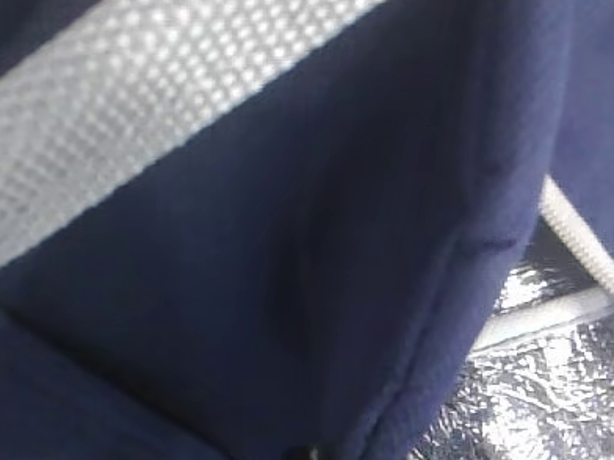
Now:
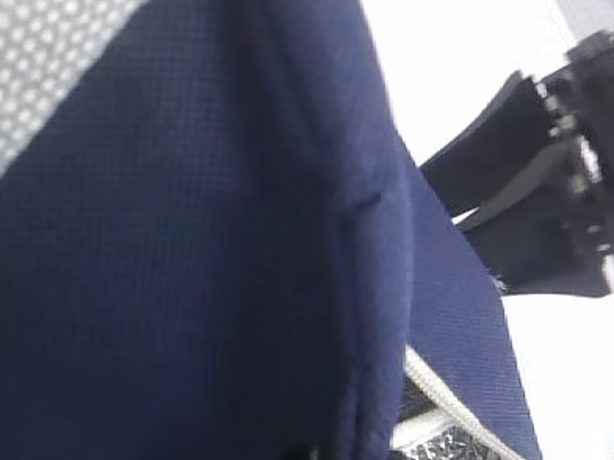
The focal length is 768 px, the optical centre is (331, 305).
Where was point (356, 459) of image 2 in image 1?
moved
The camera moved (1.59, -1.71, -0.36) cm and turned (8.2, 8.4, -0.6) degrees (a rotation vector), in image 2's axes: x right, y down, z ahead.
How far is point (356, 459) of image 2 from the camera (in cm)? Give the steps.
Match in image 1: it moved, so can't triangulate
Depth ~ 10.0 cm
